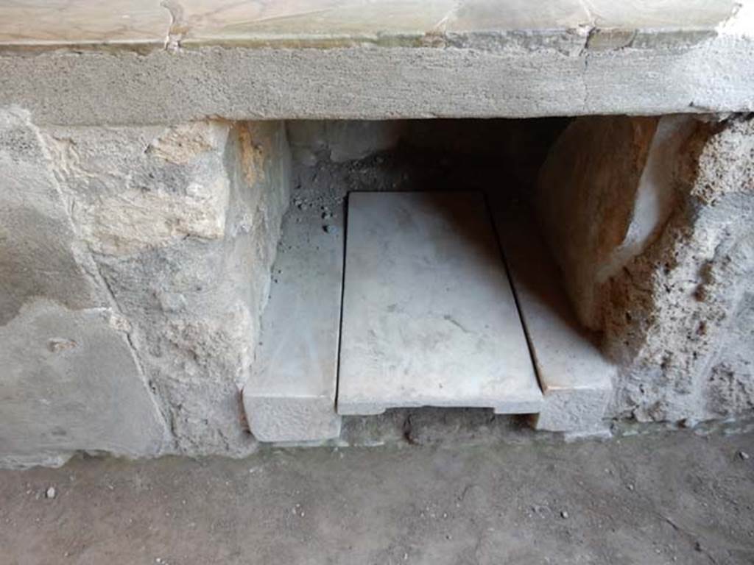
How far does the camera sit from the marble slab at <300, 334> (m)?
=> 1.40
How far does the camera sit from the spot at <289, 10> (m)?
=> 1.08
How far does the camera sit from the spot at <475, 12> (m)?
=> 1.06
